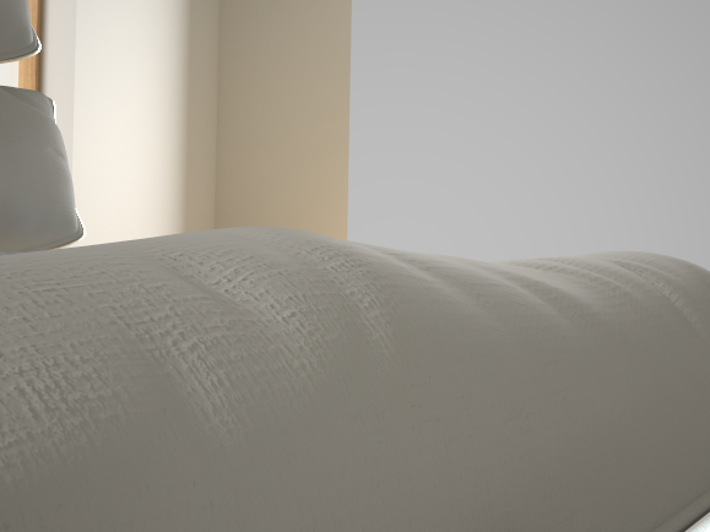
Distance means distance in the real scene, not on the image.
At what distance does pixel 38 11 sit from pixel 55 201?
3.38m

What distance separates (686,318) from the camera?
0.40m

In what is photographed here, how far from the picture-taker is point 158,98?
497 centimetres

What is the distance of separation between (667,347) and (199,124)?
545 cm

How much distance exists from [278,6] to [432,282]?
5.95m

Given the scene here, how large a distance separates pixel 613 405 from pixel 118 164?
14.1 feet

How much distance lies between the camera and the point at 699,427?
0.35 m

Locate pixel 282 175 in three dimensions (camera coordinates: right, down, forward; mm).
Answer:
(-397, -497, 5997)

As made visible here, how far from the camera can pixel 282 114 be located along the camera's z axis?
600 cm

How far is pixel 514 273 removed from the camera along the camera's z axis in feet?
1.01

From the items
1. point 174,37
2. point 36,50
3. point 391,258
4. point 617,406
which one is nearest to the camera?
point 391,258

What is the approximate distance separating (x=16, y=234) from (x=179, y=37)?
15.2 feet

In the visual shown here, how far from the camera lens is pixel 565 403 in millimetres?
259

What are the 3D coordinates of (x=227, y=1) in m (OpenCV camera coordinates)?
(-0.71, -1.47, 6.03)

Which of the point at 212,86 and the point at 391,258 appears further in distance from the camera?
the point at 212,86

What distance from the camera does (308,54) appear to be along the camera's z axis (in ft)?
19.6

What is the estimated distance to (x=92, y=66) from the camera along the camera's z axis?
413cm

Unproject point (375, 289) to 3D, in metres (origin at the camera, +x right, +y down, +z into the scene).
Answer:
(0.00, 0.00, 0.21)

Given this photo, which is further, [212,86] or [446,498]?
[212,86]

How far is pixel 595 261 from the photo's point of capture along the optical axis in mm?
404

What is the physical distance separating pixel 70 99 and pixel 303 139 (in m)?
2.17

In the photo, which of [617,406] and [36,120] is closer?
[617,406]

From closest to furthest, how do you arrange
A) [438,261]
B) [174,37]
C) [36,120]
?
[438,261]
[36,120]
[174,37]
